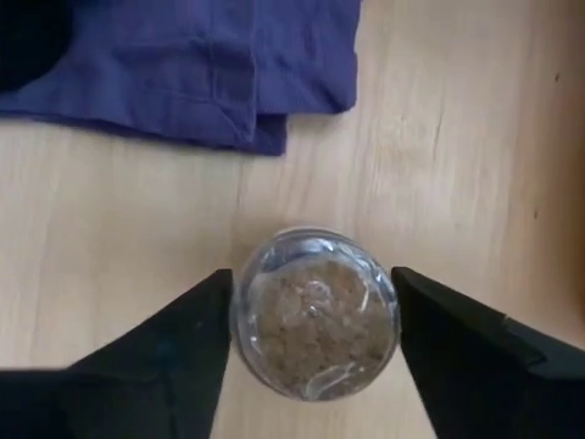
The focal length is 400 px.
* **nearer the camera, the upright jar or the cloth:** The upright jar.
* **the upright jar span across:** 4.0 cm.
